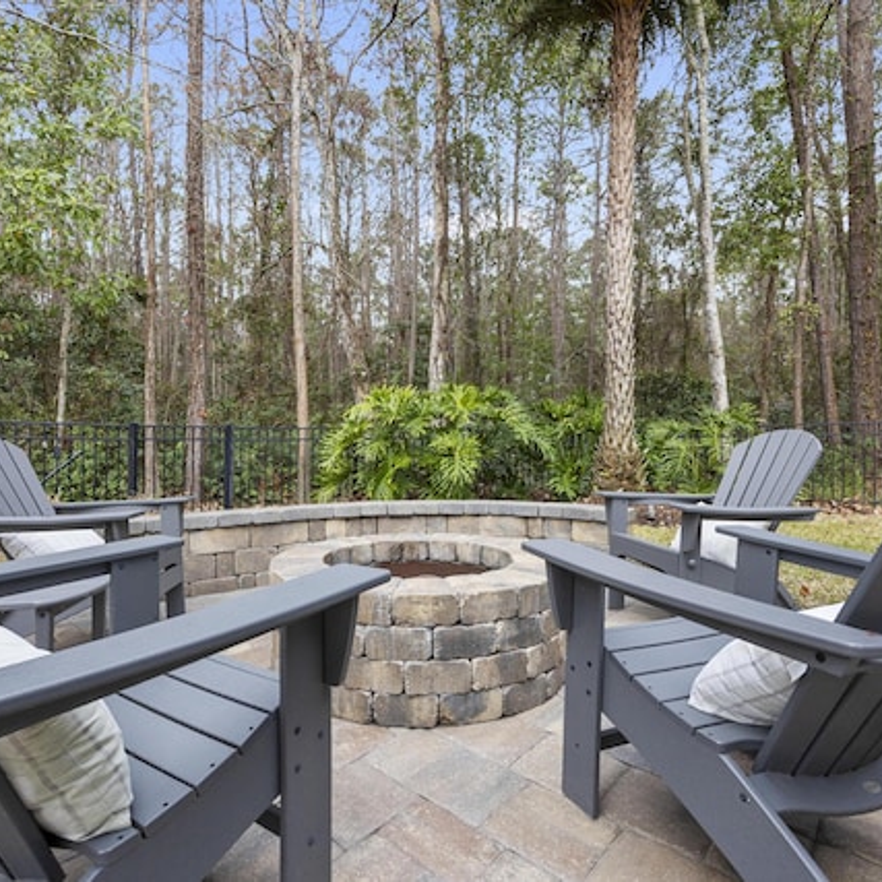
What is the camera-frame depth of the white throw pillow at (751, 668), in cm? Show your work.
Edge pixels: (689, 704), (842, 604)
Physical span across the view ≈ 39.5 cm
Span in pixels = √((842 - 689)² + (704 - 604)²) = 183 px
Focal length ≈ 580 px
Depth = focal length × physical span / span in pixels = 580 × 39.5 / 183 = 125.2 cm
